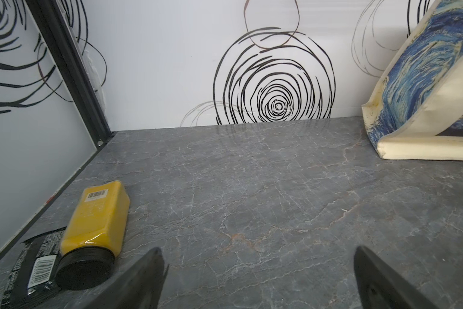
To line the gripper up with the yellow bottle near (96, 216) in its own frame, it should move 18 cm left and 8 cm down.
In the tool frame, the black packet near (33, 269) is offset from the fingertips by 22 cm left, 11 cm down and 6 cm forward.
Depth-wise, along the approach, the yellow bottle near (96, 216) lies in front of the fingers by 10 cm.
